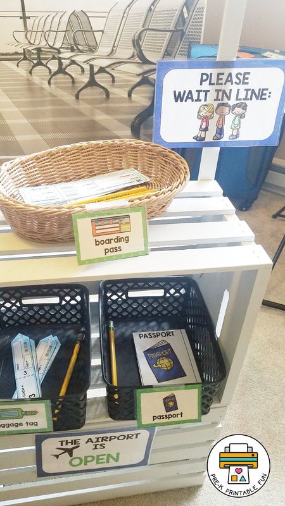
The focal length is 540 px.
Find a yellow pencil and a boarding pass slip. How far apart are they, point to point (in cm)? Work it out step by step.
Yellow pencil: pixel (69, 370), depth ≈ 94.1 cm
Boarding pass slip: pixel (82, 188), depth ≈ 89.7 cm
Difference across the image ≈ 31.3 cm
Depth difference = 94.1 - 89.7 = 4.4 cm
Straight-line distance = √(difference across the image² + depth difference²) = √(31.3² + 4.4²) = 31.6 cm
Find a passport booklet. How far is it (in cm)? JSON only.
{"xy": [165, 357], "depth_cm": 99.4}
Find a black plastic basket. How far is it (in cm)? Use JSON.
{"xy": [154, 318], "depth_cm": 109.2}
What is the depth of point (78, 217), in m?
0.763
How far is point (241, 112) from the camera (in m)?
0.905
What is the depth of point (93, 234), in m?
0.773
